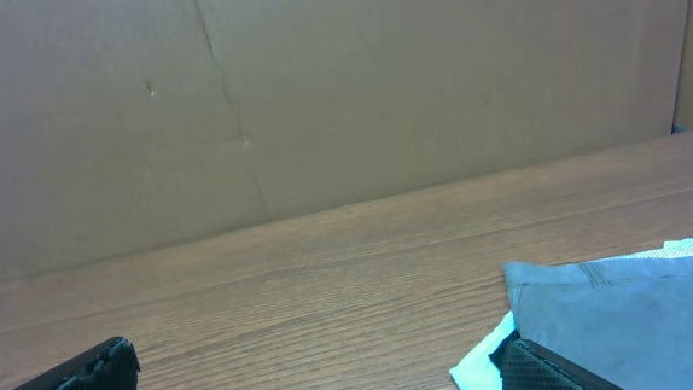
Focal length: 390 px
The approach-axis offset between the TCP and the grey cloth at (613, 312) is 18.2 centimetres.
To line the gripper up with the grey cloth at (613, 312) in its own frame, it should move 23.6 centimetres to the right and 12.9 centimetres down.
